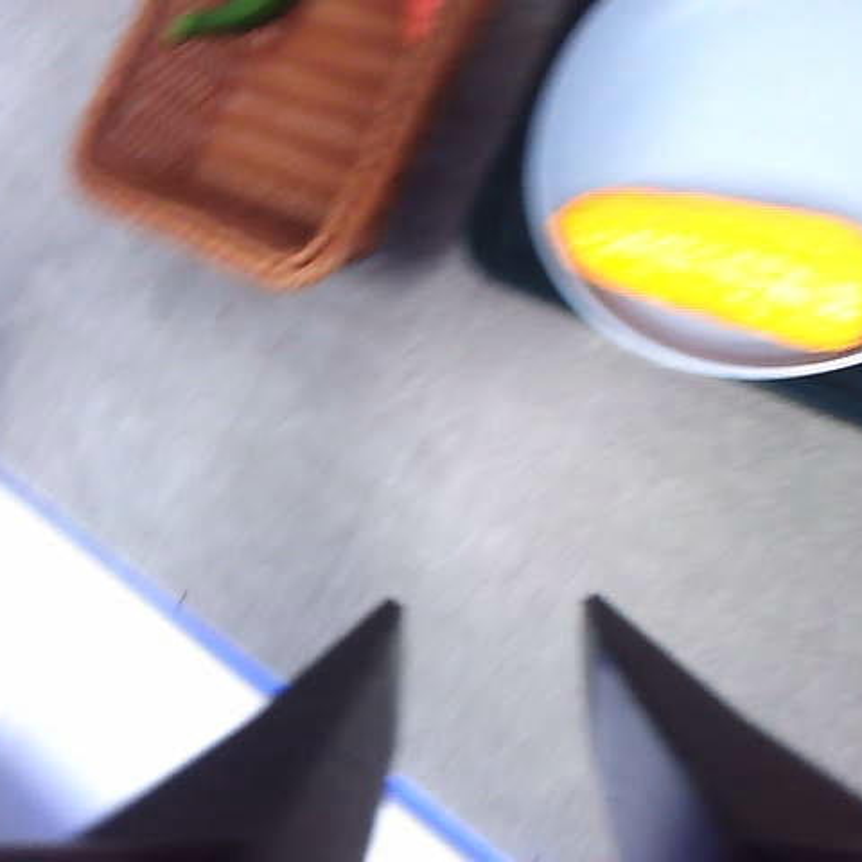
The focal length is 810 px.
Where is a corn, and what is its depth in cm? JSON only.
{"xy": [726, 272], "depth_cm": 30.1}
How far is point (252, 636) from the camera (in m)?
0.400
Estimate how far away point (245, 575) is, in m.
0.409
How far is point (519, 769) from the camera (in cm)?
33.5
